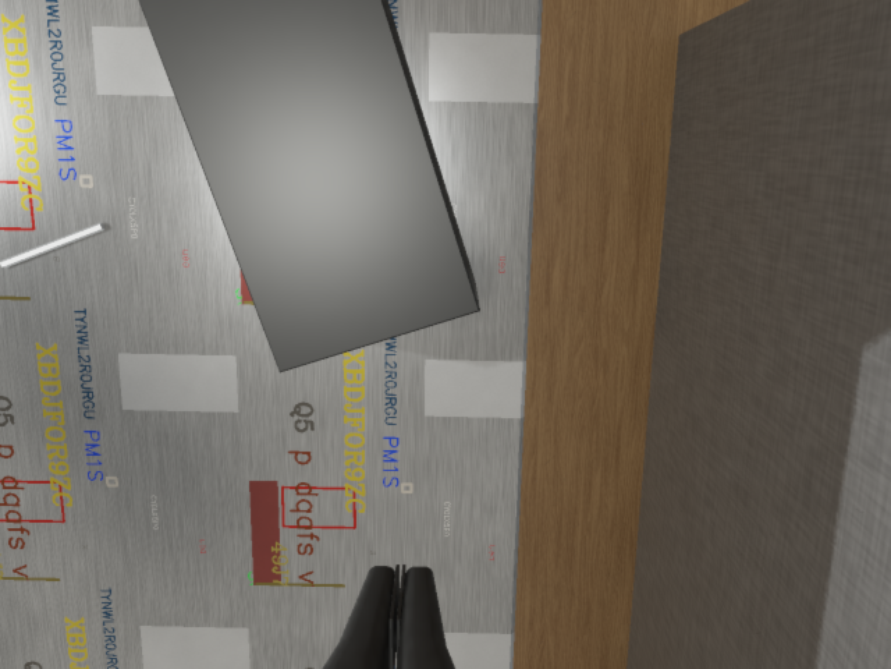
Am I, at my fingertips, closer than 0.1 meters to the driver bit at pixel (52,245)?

Nope

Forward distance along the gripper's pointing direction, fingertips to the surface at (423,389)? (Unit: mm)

Roughly 204 millimeters

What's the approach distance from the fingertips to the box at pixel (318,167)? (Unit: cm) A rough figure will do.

Roughly 14 centimeters

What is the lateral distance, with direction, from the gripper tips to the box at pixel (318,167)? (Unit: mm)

38 millimeters left

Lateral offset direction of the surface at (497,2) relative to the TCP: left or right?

Right

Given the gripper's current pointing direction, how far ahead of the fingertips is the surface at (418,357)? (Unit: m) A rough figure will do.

Roughly 0.20 meters

